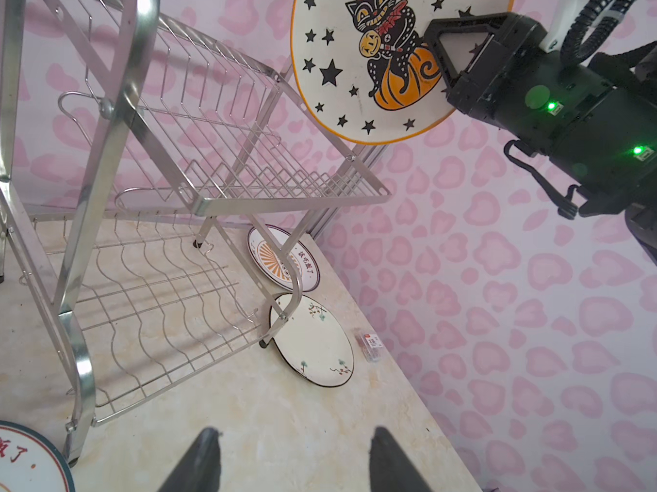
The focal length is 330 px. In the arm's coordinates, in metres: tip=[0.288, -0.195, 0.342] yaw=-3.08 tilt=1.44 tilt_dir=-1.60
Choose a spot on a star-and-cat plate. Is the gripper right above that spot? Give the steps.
Star-and-cat plate: pixel (368, 77)
Spot straight below the gripper: below the image
Gap right in the image: about 0.050 m
Gap up in the image: about 0.348 m
Image right, in the arm's axes = (cos(yaw), sin(yaw)) = (cos(-3.08), sin(-3.08)) = (-0.998, -0.062)
Image up, in the arm's axes = (-sin(yaw), cos(yaw)) = (0.062, -0.998)
Move = gap right * image right + gap up * image up = 0.050 * (-0.998, -0.062) + 0.348 * (0.062, -0.998) = (-0.028, -0.350) m
Target = tip + move = (0.288, -0.195) + (-0.028, -0.350) = (0.260, -0.545) m
Length of the move = sqrt((-0.028)^2 + (-0.350)^2) = 0.351 m
Lined up (within 0.02 m)? 0.351 >= 0.02, so no
